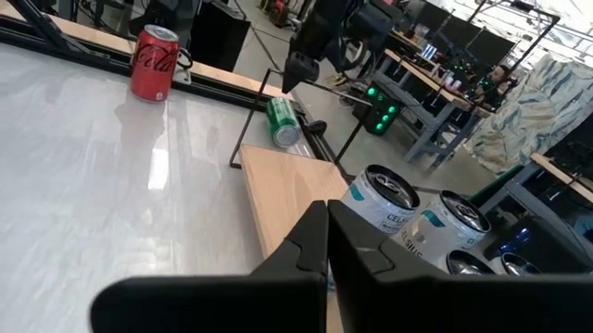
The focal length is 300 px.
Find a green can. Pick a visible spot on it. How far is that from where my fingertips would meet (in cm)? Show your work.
Where the fingertips would meet: at (323, 215), depth ≈ 10.9 cm
Green can: at (284, 129), depth ≈ 63.2 cm
Forward = object depth − fingertip depth = 63.2 − 10.9 = 52.3 cm
Right of the fingertips ≈ -3.1 cm
Down from the fingertips ≈ -9.1 cm
Distance = √(forward² + right² + down²) = √(52.3² + (-3.1)² + (-9.1)²) = 53.2 cm
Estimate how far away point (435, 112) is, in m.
3.371
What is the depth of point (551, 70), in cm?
361.4
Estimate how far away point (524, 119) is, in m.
3.818
